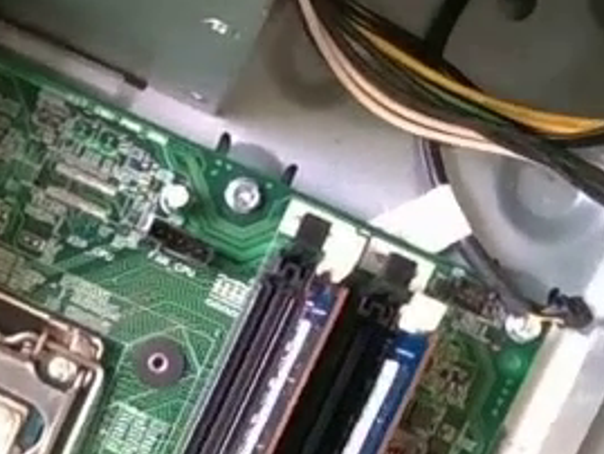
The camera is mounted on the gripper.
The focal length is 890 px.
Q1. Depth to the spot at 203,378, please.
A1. Maybe 20.6 centimeters.

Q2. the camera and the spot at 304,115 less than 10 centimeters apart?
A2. no

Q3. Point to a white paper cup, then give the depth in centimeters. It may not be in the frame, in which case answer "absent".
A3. absent

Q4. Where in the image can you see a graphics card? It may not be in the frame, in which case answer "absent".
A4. absent

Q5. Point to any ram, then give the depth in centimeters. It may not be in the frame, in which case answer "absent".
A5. 263,423, 18.0 centimeters

